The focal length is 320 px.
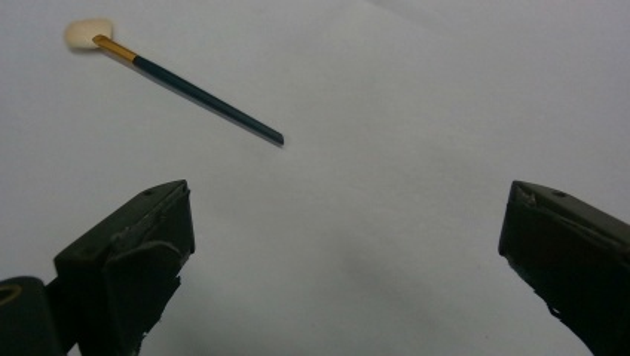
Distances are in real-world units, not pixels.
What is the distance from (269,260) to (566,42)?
228 millimetres

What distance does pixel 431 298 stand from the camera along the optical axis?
14.8 cm

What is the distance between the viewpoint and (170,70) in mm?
201

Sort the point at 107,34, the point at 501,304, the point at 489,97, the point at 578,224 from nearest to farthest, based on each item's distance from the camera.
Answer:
1. the point at 578,224
2. the point at 501,304
3. the point at 489,97
4. the point at 107,34

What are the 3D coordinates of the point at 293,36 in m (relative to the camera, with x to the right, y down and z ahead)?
(-0.014, -0.092, 0.210)

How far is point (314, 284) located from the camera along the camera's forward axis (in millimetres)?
151

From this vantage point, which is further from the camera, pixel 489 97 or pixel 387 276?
pixel 489 97

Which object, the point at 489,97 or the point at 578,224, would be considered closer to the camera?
the point at 578,224

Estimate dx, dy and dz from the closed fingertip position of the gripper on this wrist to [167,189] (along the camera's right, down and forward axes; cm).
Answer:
(-4.7, -0.4, -2.9)

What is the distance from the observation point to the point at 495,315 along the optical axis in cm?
14.5

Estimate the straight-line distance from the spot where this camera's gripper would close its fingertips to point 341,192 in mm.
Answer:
57

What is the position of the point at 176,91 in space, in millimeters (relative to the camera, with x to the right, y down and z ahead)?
(-84, -52, 195)

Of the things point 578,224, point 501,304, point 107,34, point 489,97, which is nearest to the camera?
point 578,224

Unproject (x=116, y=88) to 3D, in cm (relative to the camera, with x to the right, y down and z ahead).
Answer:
(-12.1, -5.5, 19.6)

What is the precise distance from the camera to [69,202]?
16.8 cm

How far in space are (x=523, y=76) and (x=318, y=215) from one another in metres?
0.15

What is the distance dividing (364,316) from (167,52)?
19.5cm

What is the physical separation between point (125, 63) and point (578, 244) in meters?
0.24

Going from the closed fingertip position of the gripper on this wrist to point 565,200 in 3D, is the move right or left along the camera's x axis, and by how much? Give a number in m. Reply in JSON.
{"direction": "right", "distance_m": 0.050}

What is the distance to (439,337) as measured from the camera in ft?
0.47

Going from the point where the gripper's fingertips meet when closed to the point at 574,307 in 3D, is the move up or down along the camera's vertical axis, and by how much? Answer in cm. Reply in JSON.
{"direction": "down", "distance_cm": 2.2}

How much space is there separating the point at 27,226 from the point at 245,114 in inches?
4.93

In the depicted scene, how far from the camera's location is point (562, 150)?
0.576 feet

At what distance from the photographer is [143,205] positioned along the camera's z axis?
7.6 cm

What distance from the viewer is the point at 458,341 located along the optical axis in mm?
141

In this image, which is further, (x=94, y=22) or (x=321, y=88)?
(x=94, y=22)

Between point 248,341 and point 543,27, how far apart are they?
257 mm
